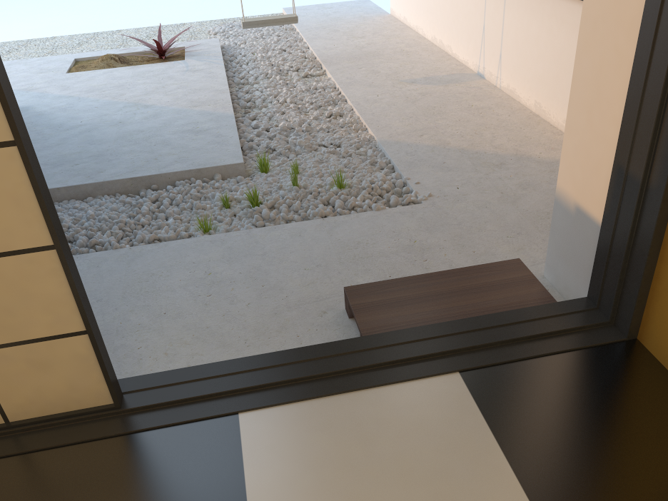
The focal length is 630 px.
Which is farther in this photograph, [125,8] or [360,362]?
[125,8]

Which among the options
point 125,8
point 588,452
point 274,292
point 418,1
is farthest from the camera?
point 125,8

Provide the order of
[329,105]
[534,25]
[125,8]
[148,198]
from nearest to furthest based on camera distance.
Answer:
[148,198], [534,25], [329,105], [125,8]

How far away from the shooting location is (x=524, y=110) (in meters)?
4.23

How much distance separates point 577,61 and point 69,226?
2.41 metres

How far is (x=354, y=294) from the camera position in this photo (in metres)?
2.32

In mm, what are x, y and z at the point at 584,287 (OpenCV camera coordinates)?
(889, 130, 2216)

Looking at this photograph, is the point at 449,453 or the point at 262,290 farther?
the point at 262,290

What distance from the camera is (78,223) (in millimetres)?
3247

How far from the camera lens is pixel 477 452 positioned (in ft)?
5.20

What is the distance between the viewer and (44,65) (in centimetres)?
600

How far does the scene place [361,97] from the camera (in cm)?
472

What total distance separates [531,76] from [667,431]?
120 inches

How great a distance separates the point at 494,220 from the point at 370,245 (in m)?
0.61

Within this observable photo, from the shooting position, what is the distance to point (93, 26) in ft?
38.4

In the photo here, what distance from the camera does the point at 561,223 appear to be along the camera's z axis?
2.33 metres

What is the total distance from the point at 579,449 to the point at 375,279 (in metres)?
1.19

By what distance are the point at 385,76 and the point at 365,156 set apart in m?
1.54

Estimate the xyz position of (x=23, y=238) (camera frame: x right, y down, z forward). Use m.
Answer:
(-0.74, -0.03, 1.53)

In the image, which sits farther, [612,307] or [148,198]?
[148,198]

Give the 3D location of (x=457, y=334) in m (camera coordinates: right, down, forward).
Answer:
(0.40, 0.27, 1.99)

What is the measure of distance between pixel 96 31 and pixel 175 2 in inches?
100

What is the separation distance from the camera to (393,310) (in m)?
2.21
